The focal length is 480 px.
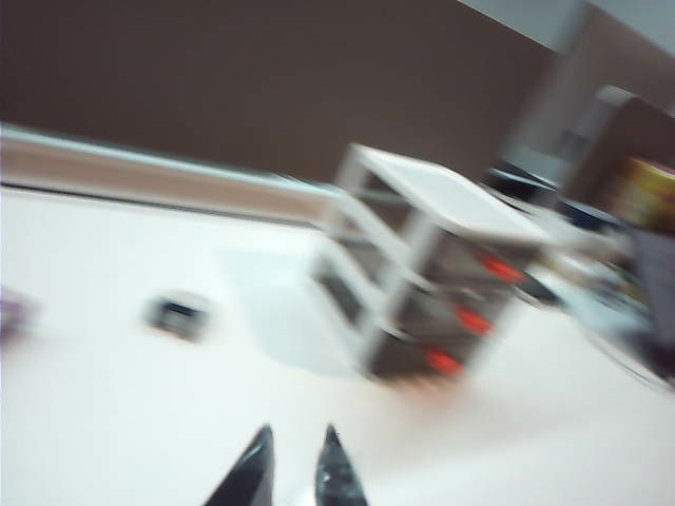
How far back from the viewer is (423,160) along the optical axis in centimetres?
83.0

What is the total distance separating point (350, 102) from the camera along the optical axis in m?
0.711

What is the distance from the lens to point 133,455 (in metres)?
0.273

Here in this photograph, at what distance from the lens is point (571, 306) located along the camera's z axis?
75.7 cm

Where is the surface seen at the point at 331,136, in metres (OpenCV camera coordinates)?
(-0.023, -0.181, 0.733)

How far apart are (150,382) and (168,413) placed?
2.9 centimetres

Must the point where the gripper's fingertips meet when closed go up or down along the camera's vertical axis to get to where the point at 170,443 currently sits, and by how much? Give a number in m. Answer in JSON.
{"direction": "down", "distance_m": 0.075}

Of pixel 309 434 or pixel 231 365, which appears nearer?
pixel 309 434

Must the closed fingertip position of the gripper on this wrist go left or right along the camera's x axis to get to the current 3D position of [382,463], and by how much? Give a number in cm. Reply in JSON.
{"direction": "right", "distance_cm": 3.4}

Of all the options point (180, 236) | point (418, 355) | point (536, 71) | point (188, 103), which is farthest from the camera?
point (536, 71)

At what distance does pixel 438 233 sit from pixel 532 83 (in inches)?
23.73

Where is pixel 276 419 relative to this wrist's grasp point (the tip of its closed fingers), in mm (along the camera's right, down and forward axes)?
(-39, 77, 240)

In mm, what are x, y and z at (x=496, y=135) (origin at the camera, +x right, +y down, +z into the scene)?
(268, -214, 862)

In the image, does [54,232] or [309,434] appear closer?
[309,434]

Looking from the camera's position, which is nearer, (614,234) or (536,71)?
(536,71)

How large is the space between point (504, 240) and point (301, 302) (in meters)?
0.210

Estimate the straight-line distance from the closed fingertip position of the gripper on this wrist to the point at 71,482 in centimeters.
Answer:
21.7

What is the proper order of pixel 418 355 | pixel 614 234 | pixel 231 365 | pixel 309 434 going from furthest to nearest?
pixel 614 234
pixel 418 355
pixel 231 365
pixel 309 434

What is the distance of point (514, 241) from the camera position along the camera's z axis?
0.381 m

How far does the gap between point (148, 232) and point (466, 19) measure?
21.37 inches

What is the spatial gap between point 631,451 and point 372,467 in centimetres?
29.0

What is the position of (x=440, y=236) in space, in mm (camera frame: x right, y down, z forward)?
(69, -13, 352)

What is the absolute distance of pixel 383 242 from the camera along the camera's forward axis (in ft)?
1.309

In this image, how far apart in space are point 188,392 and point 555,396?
1.212ft

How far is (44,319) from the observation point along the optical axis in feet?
1.116

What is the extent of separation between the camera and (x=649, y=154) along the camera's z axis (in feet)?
3.477

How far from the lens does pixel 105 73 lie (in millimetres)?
568
